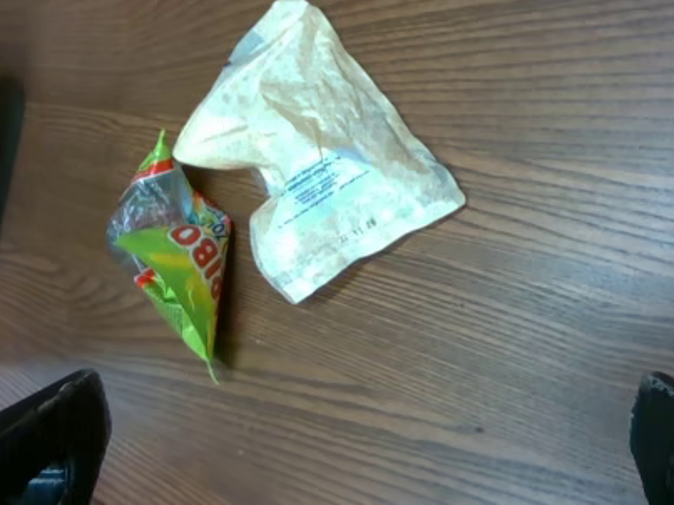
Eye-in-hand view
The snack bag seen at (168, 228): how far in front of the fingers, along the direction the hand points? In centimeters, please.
27.7
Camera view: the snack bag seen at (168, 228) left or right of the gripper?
left
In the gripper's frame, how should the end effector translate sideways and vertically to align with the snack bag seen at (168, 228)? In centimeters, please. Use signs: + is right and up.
-14.6, -11.0
